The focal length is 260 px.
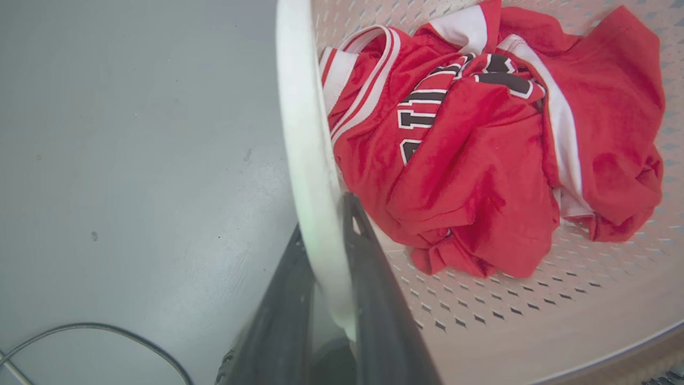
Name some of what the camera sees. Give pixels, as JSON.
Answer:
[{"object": "crumpled red jersey", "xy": [481, 176]}]

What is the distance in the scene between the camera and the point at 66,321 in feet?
1.025
